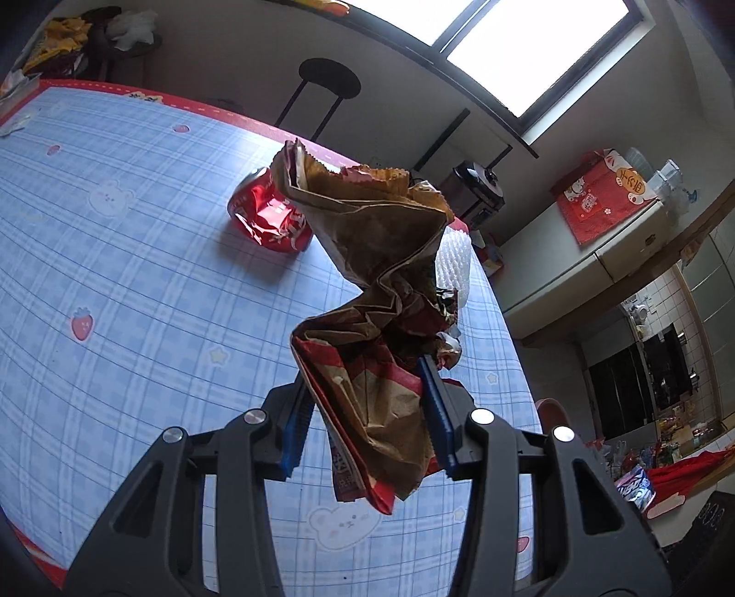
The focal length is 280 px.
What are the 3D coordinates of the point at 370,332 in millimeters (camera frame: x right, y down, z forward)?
(1, 14, 102)

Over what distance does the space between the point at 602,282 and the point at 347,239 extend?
1.81m

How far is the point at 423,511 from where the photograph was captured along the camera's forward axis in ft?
0.73

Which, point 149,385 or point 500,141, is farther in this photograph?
point 500,141

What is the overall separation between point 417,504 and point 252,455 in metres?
0.25

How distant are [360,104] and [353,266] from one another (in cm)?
122.2

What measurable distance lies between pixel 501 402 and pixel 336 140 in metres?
1.25

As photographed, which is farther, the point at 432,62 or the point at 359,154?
the point at 359,154

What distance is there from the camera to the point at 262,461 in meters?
0.06

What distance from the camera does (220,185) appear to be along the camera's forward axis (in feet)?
0.98

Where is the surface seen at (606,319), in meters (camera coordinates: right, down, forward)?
(2.579, 0.266, 2.253)

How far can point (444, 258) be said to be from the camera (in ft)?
1.15

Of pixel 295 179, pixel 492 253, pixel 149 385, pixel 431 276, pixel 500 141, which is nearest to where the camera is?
pixel 295 179

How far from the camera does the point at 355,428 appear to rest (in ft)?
0.28

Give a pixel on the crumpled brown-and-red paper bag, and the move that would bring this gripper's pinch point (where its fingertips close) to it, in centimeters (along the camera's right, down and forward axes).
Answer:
(368, 322), offset (0.0, -2.5, -2.8)

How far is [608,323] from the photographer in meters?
2.26

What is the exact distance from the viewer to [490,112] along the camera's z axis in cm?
104.8

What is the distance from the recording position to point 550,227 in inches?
53.87
